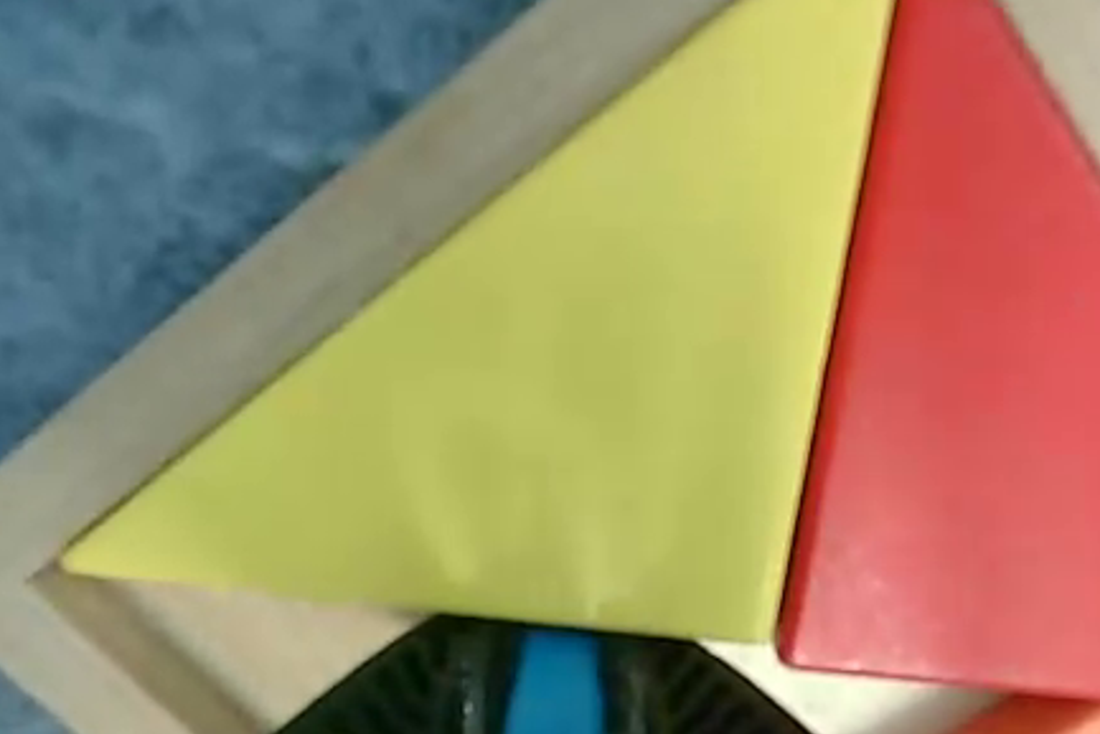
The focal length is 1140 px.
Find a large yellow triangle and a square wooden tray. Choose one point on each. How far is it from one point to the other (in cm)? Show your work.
Large yellow triangle: at (550, 367), depth ≈ 10.4 cm
Square wooden tray: at (11, 565), depth ≈ 11.3 cm
Difference across the image ≈ 5.7 cm
Depth difference = 11.3 - 10.4 = 0.9 cm
Total distance = √(difference across the image² + depth difference²) = √(5.7² + 0.9²) = 5.8 cm
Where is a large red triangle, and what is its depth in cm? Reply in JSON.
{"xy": [1030, 387], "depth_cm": 10.2}
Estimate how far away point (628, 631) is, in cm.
11.1
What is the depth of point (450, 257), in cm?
10.1
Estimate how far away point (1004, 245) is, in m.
0.098
